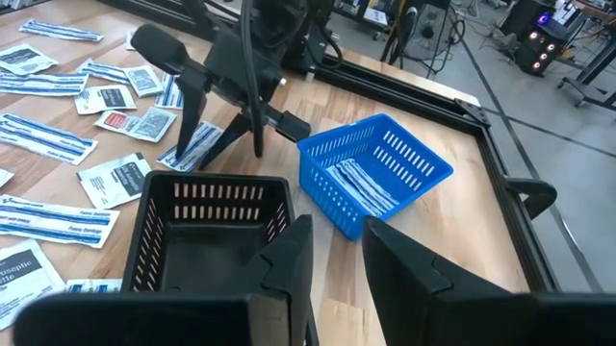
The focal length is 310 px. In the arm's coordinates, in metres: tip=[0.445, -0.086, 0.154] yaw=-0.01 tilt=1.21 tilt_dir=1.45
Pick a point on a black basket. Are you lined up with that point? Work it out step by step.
Black basket: pixel (208, 226)
Spot straight below the gripper: below the image
Offset right in the image ~ -0.058 m
Offset up in the image ~ 0.107 m
Image right, in the arm's axes = (cos(yaw), sin(yaw)) = (cos(-0.01), sin(-0.01)) = (1.000, -0.010)
Image up, in the arm's axes = (-sin(yaw), cos(yaw)) = (0.010, 1.000)
Move = offset right * image right + offset up * image up = -0.058 * (1.000, -0.010) + 0.107 * (0.010, 1.000) = (-0.057, 0.108) m
Target = tip + move = (0.445, -0.086) + (-0.057, 0.108) = (0.388, 0.022) m
Length of the move = sqrt((-0.057)**2 + 0.108**2) = 0.122 m
Lined up (within 0.02 m)? 0.122 >= 0.02, so no
